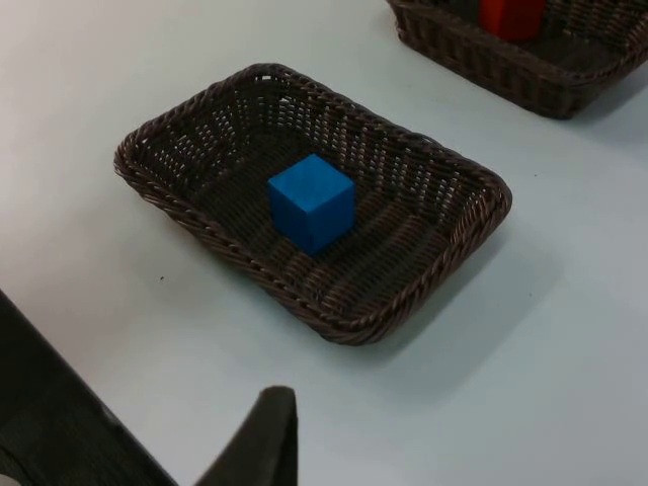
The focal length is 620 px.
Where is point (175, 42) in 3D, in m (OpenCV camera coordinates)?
(-0.175, -0.260, 0.740)

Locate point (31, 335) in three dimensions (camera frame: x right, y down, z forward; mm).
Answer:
(-219, 57, 470)

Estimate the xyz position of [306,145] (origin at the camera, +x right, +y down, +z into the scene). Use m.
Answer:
(-0.015, -0.108, 0.581)

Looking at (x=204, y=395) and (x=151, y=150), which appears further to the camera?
(x=151, y=150)

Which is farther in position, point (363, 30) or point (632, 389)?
point (363, 30)

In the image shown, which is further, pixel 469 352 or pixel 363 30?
pixel 363 30

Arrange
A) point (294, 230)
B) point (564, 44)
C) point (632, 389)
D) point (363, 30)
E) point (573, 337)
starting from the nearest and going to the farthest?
point (632, 389) → point (573, 337) → point (294, 230) → point (564, 44) → point (363, 30)

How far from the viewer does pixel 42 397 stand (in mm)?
438

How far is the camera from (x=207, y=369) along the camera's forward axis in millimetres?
443

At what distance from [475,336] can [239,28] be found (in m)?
0.501

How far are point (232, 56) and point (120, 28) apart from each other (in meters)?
0.160

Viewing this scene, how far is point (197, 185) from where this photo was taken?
0.557 meters

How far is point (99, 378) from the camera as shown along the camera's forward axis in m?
0.442

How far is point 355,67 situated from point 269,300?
0.333 meters

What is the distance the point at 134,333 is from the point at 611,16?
0.580 metres

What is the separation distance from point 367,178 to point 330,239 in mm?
81

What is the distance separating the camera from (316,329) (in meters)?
0.401

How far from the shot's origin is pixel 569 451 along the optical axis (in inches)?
15.48

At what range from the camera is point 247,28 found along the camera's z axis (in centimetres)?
75.5

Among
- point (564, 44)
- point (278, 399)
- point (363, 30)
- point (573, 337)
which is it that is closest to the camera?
point (278, 399)

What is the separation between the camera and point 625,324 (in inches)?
17.90

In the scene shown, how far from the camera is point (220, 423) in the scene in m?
0.415

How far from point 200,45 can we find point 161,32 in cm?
6.0
